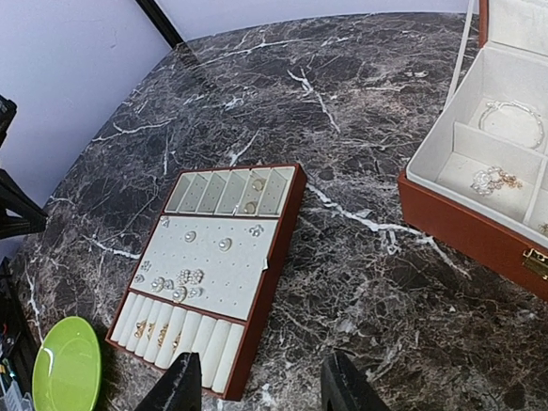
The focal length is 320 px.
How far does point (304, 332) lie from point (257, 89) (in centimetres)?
34.4

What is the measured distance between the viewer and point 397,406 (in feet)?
0.57

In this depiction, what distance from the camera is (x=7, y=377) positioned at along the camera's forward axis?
0.35 m

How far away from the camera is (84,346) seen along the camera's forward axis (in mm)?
308

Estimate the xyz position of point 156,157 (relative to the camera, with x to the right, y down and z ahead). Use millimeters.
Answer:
(-178, -73, 463)

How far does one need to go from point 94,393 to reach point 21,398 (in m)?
0.21

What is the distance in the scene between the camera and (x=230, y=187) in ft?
1.06

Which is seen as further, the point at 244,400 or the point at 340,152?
the point at 340,152

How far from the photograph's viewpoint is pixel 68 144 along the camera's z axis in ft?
2.13

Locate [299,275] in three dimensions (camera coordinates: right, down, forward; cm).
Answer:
(2.1, 5.7, 26.1)

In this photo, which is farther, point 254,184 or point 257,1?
point 257,1

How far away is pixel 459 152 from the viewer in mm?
246

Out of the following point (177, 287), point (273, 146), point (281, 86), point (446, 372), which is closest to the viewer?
point (446, 372)

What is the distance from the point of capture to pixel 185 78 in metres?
0.59

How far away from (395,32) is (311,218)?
1.032ft

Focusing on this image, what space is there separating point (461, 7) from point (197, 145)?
46.0cm

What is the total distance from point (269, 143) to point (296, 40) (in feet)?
0.78

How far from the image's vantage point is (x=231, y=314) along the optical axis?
23.9 centimetres

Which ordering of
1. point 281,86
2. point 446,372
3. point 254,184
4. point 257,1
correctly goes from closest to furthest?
point 446,372 < point 254,184 < point 281,86 < point 257,1

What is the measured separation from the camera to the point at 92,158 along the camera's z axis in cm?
58.6

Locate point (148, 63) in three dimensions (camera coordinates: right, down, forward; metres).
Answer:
(-0.338, -0.385, 0.768)

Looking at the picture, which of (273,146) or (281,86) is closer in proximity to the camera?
(273,146)

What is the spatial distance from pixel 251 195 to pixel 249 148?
95mm
